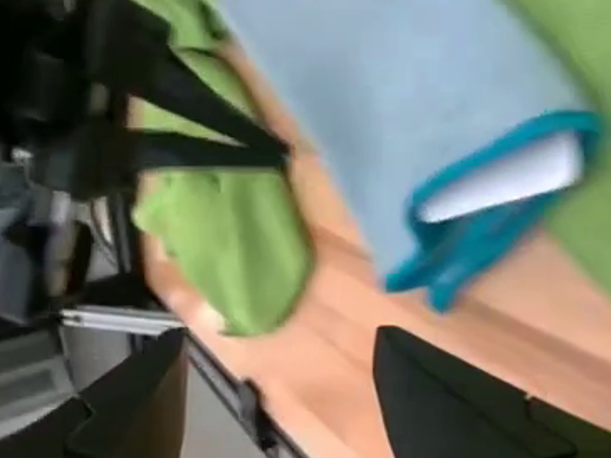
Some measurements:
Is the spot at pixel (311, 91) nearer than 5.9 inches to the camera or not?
no
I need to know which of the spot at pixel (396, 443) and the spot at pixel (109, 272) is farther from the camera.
the spot at pixel (109, 272)
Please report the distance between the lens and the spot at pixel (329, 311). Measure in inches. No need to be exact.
13 inches
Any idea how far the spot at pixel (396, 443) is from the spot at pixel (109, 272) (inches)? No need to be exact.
25 inches
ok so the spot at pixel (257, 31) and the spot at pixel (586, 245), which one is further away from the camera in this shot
the spot at pixel (257, 31)
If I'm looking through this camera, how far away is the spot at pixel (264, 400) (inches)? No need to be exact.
17 inches
